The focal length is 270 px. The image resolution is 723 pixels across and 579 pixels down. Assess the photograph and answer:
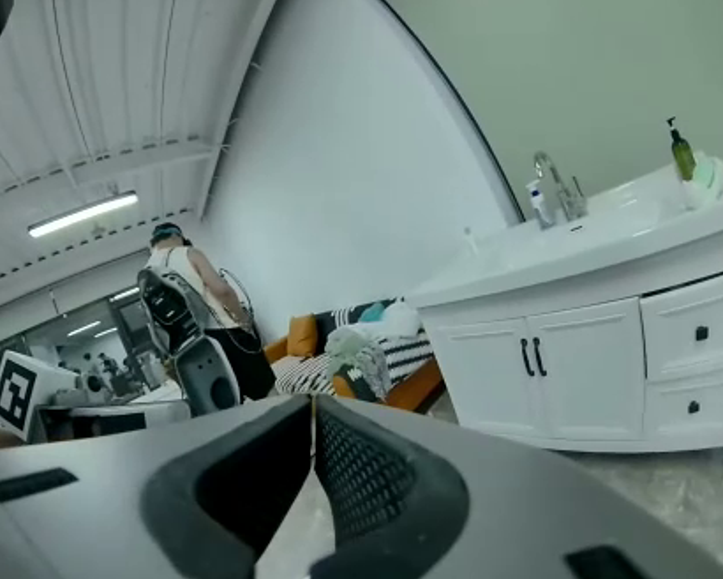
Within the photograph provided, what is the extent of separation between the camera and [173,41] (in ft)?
3.445

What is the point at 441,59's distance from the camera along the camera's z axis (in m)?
0.988

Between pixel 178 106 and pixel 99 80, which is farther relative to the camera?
pixel 178 106

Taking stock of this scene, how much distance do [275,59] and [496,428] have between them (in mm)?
2402

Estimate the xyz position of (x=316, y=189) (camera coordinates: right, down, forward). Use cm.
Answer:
(-29.6, -67.7, 170.3)

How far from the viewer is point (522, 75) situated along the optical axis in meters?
0.827

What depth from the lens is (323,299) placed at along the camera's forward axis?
2.175 m

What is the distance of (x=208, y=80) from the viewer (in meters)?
1.561

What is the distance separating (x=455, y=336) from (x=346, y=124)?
1.220 metres

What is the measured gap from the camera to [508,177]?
1.081m

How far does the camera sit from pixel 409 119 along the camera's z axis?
1.083 metres

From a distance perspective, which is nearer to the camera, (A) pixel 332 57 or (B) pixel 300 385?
(A) pixel 332 57

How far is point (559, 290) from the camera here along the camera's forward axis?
1.894ft

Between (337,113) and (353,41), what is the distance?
0.405 m

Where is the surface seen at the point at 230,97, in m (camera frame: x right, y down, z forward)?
(-1.057, -1.591, 1.703)

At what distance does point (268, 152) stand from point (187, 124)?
100.5cm

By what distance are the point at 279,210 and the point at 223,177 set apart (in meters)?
1.250

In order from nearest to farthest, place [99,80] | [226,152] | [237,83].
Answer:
[99,80] → [237,83] → [226,152]

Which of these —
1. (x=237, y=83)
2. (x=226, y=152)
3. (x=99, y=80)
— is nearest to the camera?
(x=99, y=80)

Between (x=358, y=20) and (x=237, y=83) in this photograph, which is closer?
(x=358, y=20)

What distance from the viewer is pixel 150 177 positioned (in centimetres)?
230.6

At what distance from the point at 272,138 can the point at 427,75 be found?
1321 millimetres

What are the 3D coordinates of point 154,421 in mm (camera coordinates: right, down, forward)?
(-163, 113, 168)
